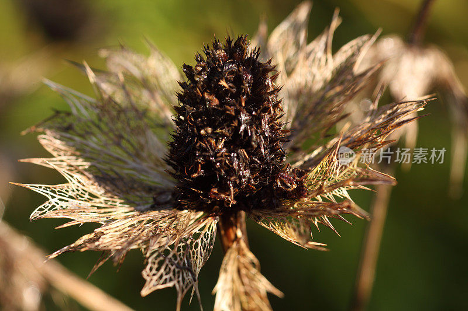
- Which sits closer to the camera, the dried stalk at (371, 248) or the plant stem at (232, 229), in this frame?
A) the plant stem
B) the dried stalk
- A
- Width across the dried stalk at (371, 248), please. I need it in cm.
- 0.4 centimetres
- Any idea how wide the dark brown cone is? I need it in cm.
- 1.8 centimetres
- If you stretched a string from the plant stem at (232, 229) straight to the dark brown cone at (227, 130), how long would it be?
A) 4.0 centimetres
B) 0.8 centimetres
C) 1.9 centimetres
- C
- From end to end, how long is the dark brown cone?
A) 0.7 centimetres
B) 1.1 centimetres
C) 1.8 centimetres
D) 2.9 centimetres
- D
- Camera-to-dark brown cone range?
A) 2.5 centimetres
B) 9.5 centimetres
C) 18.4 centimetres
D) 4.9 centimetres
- B
